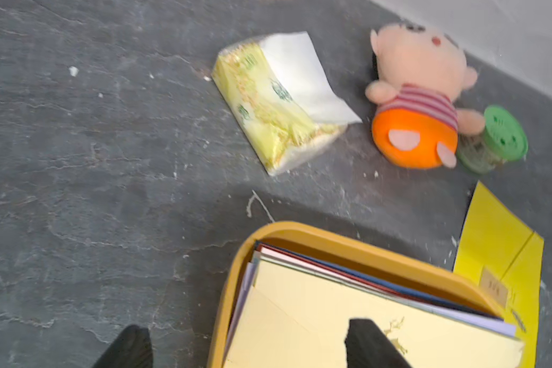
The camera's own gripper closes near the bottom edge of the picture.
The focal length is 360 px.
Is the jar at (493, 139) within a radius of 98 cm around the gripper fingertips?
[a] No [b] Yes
[b] Yes
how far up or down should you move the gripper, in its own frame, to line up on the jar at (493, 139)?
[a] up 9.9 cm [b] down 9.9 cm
[b] down 9.9 cm
